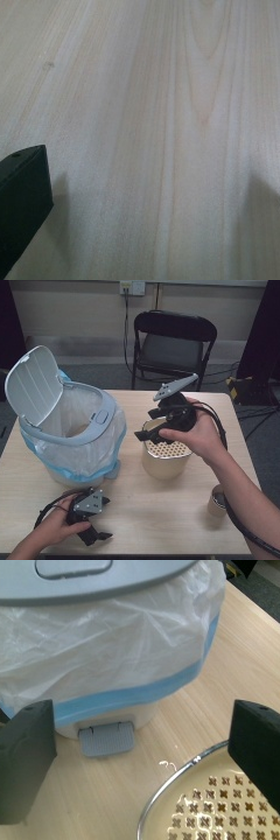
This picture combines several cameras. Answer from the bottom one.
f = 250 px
### Figure out the length of the foot pedal @ [106, 737].
6.7 cm

### Tell me how far into the scene the foot pedal @ [106, 737] sits, measured from the camera.
31.7 cm

### is the foot pedal @ [106, 737] thinner than 2.8 cm across
no

